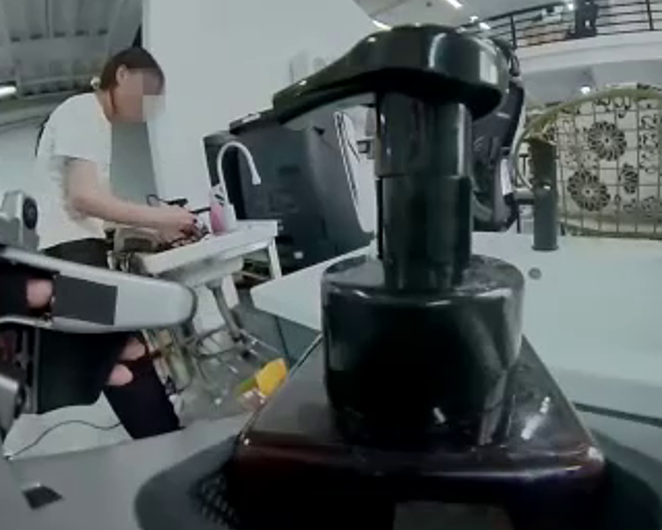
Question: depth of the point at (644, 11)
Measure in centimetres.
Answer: Roughly 227.8 centimetres.

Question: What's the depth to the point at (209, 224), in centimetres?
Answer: 145.1 centimetres or so.

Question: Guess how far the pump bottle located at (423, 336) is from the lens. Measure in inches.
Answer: It's roughly 2.9 inches from the lens.

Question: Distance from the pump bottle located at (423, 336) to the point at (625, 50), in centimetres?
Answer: Straight line: 606.2 centimetres.

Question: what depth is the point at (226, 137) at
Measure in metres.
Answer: 1.840 metres or so.

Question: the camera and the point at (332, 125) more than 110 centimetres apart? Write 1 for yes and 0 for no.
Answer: 1

